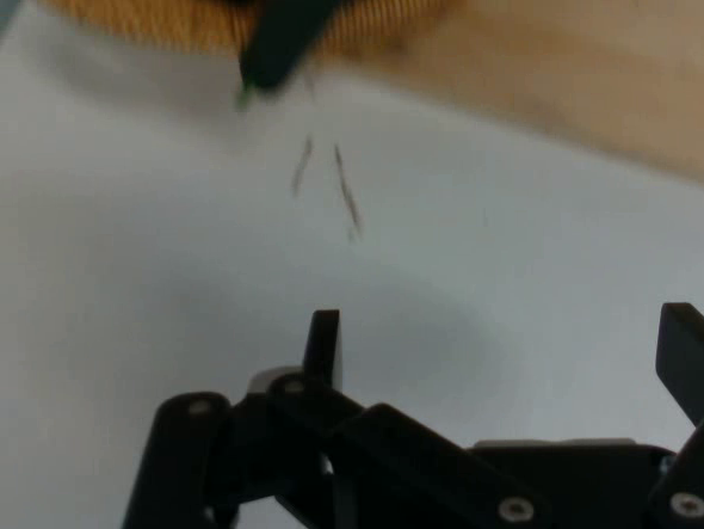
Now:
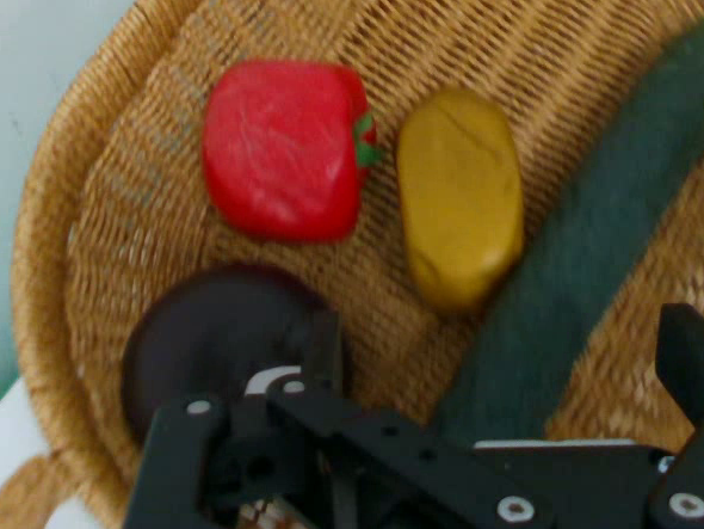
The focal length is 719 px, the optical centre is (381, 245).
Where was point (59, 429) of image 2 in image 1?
[63, 2]
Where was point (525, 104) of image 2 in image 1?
out of view
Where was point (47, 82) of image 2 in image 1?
out of view
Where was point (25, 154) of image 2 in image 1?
out of view
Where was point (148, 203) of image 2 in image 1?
out of view
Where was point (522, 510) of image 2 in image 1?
on the gripper
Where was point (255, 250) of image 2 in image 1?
out of view
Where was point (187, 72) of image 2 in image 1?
out of view
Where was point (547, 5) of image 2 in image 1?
out of view
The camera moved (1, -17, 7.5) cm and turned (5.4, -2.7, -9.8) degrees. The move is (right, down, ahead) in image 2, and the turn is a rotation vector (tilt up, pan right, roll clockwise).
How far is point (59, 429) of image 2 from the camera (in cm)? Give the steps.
In image 1: (63, 2)
Lens distortion: small
Without the rotation = (63, 2) rotated by (-5.4, 2.7, 9.8) degrees = (149, 34)
Shift in y = 34 - 429 = -395 px
Pixels from centre = 34 - 245 = -211 px
Depth = (focal length · move down - pixels from centre · move ahead) / shift = (719 · (-17) - (-211) · 7.5) / (-395) = (-12223 - (-1582.5)) / (-395) = -10640.5 / (-395) = 26.9 cm
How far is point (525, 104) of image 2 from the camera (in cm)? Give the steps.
In image 1: out of view, so can't triangulate
Depth ≈ 34.2 cm
